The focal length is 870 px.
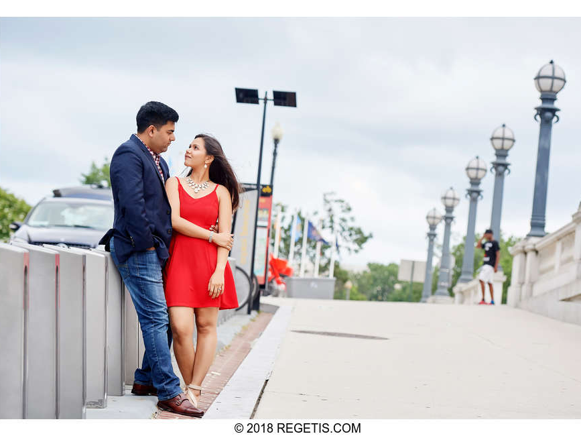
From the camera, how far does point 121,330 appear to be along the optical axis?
5.66 m

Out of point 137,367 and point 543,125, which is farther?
point 543,125

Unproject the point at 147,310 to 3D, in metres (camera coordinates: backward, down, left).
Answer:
(-5.12, 0.54, 0.84)

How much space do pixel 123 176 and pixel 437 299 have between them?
26083 mm

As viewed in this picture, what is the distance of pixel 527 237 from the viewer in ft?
62.0

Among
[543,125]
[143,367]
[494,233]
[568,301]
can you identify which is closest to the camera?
[143,367]

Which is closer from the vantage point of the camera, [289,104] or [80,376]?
[80,376]

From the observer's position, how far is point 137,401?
17.3 feet

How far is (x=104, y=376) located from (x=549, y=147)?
16.1m

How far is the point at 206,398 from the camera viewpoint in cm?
617

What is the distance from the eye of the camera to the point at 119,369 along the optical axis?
559 cm

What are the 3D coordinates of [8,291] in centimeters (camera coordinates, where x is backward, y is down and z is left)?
(-381, 32, 124)

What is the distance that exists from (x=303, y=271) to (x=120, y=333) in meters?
41.9

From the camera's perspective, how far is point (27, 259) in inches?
153

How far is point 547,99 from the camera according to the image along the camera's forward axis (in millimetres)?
19559

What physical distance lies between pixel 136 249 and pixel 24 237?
34.4 ft

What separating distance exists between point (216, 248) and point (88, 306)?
85 centimetres

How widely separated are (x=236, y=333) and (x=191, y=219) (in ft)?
20.7

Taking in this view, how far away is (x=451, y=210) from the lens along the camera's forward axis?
3276 cm

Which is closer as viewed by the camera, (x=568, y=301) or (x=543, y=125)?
(x=568, y=301)

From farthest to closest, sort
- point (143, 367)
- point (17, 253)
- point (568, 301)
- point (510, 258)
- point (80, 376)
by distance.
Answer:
point (510, 258) → point (568, 301) → point (143, 367) → point (80, 376) → point (17, 253)

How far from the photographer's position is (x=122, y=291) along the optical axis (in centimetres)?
565

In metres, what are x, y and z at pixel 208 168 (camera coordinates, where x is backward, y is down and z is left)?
(-5.41, -0.31, 0.51)
